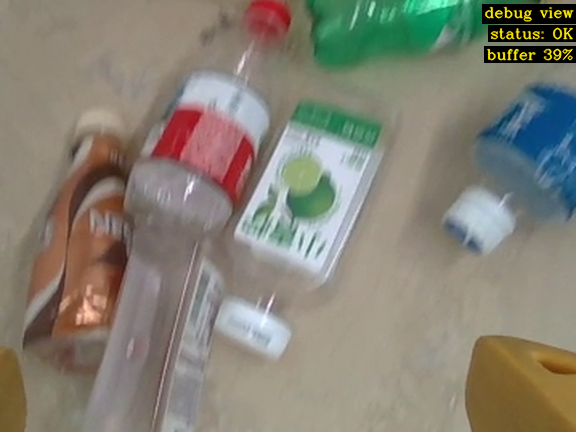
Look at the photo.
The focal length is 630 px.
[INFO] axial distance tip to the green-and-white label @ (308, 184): 9.2 in
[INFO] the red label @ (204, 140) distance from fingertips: 10.1 in
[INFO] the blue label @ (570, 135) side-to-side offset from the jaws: 6.4 in to the right
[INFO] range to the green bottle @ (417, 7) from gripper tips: 12.8 in
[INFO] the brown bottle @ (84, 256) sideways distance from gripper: 3.3 in to the left
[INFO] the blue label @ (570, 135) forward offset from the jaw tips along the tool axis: 8.2 in
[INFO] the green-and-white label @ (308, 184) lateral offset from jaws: 1.5 in to the right
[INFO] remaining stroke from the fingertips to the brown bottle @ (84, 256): 8.1 in
